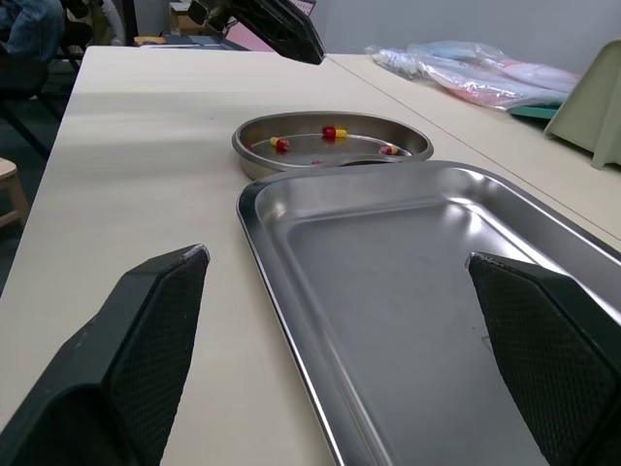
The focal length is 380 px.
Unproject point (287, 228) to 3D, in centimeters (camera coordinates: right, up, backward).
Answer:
(-1.6, 0.3, -24.5)

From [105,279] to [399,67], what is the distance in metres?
0.611

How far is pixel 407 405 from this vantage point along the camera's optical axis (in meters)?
0.155

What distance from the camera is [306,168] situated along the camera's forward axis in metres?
0.268

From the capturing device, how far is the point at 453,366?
0.569ft

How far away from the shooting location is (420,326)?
19.2cm

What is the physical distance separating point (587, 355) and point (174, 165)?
301mm

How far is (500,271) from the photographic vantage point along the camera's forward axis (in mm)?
87

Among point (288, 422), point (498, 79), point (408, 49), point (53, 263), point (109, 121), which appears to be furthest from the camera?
point (408, 49)

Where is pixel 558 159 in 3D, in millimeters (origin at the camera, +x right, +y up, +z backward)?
(270, 81, -412)

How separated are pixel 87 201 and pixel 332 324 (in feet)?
0.616

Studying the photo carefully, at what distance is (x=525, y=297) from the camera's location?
0.077m

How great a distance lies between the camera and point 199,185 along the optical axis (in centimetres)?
28.4

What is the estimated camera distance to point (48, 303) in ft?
0.595

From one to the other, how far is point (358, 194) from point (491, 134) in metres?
0.275

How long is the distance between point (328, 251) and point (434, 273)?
0.065m

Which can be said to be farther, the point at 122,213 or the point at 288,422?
the point at 122,213

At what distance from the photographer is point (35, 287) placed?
189 mm

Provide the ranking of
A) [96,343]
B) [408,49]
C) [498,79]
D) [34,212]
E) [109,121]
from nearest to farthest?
[96,343]
[34,212]
[109,121]
[498,79]
[408,49]

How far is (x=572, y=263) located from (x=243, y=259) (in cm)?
20.3

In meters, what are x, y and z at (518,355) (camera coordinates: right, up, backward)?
(0.043, -0.025, -0.078)

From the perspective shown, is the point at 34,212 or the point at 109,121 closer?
the point at 34,212

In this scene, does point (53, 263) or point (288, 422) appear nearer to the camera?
point (288, 422)
